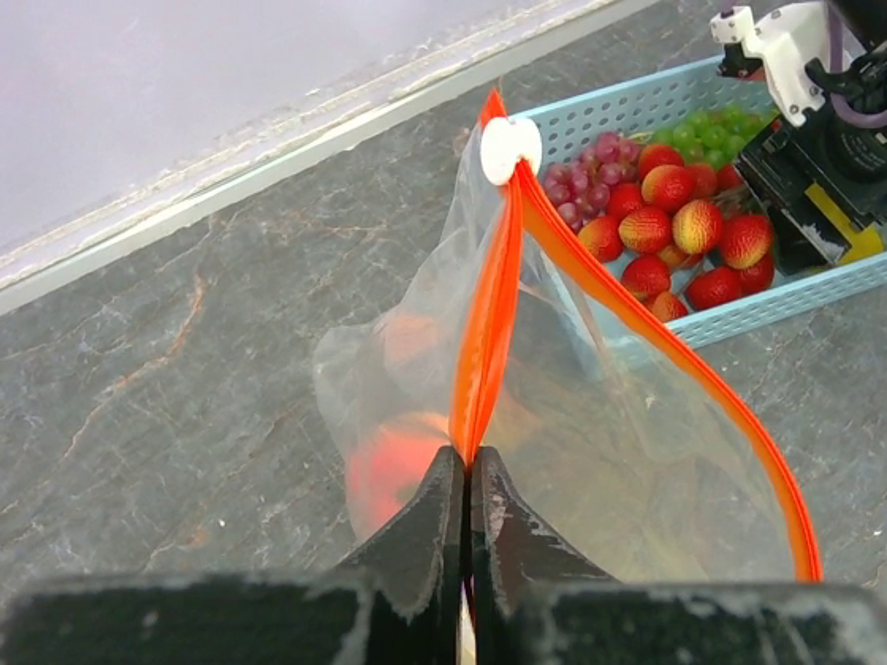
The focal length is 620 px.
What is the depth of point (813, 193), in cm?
41.8
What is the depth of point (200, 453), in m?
0.472
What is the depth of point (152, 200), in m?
0.556
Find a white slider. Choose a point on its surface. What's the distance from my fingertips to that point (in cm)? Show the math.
Where the fingertips would meet: pixel (468, 458), depth ≈ 14.9 cm
White slider: pixel (509, 141), depth ≈ 14.6 cm
Forward = object depth - fingertip depth = 14.6 - 14.9 = -0.3 cm
Right of the fingertips ≈ 1.0 cm
Down from the fingertips ≈ -7.5 cm
Straight-line distance = sqrt(forward^2 + right^2 + down^2) = sqrt((-0.3)^2 + 1.0^2 + (-7.5)^2) = 7.6 cm
